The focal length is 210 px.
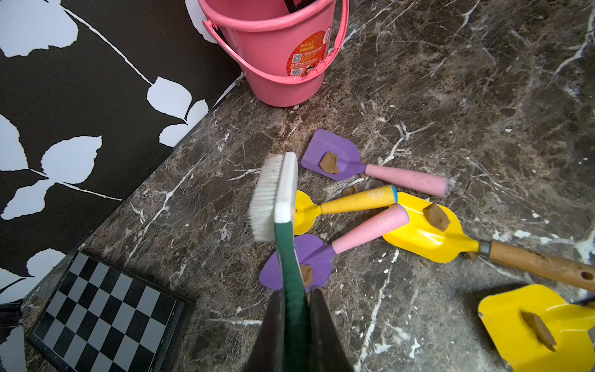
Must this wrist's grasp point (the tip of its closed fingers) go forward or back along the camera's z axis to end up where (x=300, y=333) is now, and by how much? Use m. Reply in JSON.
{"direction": "back", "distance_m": 0.020}

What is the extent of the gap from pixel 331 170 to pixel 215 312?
0.27 m

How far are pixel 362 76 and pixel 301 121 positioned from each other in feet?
0.48

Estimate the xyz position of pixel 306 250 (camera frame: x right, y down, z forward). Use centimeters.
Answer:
(2.1, 9.4, 30.2)

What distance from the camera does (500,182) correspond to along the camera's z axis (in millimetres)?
273

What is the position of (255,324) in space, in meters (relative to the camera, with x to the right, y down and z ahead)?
(-0.050, 0.185, 0.288)

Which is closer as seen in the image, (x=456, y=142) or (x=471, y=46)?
(x=456, y=142)

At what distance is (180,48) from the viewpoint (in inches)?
16.46

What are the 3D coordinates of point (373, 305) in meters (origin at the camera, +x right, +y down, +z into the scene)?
(0.100, 0.145, 0.258)

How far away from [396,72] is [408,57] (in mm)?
40

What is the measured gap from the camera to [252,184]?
1.245 ft

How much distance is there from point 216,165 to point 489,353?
0.46m

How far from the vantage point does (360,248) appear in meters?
0.29

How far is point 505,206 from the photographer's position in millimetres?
261

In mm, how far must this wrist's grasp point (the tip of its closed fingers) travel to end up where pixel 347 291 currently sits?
209

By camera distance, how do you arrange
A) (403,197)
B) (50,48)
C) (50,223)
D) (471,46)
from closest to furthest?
1. (403,197)
2. (50,48)
3. (471,46)
4. (50,223)

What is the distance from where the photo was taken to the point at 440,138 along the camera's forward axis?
31.6cm

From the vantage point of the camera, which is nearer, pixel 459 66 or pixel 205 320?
pixel 205 320

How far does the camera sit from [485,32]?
14.52 inches

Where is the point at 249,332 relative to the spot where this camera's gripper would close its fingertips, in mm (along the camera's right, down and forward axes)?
(-59, 144, 190)

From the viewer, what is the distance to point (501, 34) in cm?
35.8

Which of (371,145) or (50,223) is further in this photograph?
(50,223)

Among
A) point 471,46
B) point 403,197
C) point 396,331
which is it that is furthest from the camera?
point 471,46

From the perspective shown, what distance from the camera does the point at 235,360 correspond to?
0.28 metres

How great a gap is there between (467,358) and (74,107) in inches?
25.21

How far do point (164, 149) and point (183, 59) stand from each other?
0.20m

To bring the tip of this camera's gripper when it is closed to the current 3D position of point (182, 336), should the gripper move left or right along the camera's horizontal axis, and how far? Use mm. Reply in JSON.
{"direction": "left", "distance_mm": 161}
